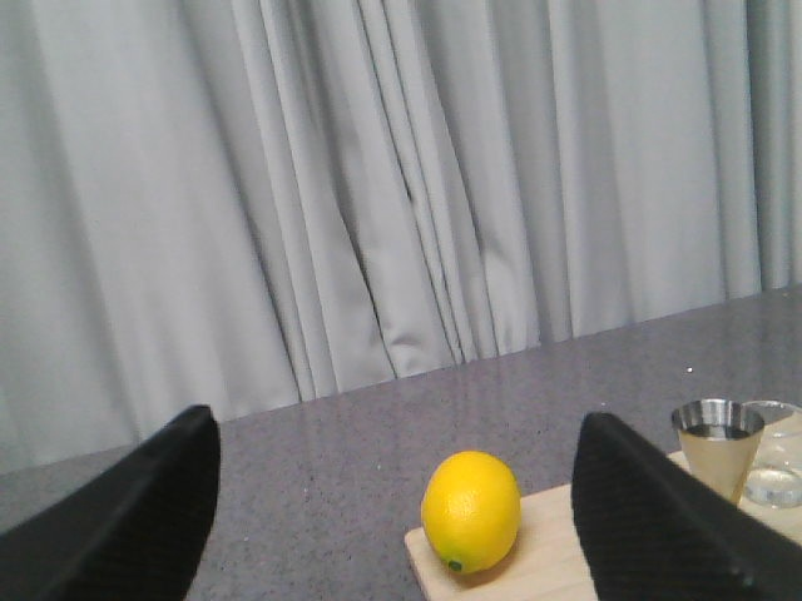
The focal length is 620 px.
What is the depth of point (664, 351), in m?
0.754
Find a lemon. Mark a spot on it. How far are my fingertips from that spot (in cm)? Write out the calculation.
Where the fingertips would meet: at (399, 450), depth: about 11.6 cm
Lemon: at (471, 497), depth: about 40.2 cm
Forward = object depth - fingertip depth = 40.2 - 11.6 = 28.6 cm
Right of the fingertips: about 4.6 cm
Down from the fingertips: about 11.1 cm
Distance = sqrt(forward^2 + right^2 + down^2) = sqrt(28.6^2 + 4.6^2 + 11.1^2) = 31.0 cm
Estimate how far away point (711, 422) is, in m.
0.353
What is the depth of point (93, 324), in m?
0.711
